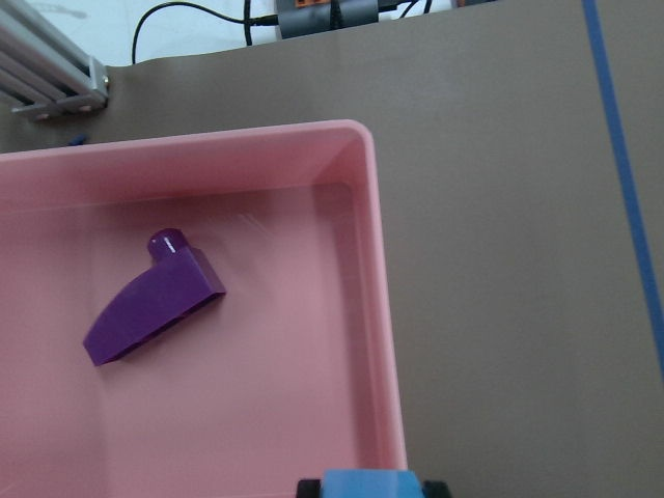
1. What distance is pixel (349, 197) from the camera at?
approximately 35.6 cm
2. Compute the depth of pixel (533, 263) in camera coordinates.
approximately 34.7 cm
3. dist pixel (349, 197) to pixel (472, 60)?
approximately 14.1 cm
4. Can you tell how far pixel (536, 271) is from the camera?
approximately 34.6 cm
5. For this image, determine the depth of pixel (472, 60).
approximately 36.3 cm
6. How far do you reckon pixel (238, 97) is from pixel (533, 263)?
approximately 25.3 cm
7. Is the gap between the camera and pixel (540, 181) smaller than 70 cm? True or false?
true
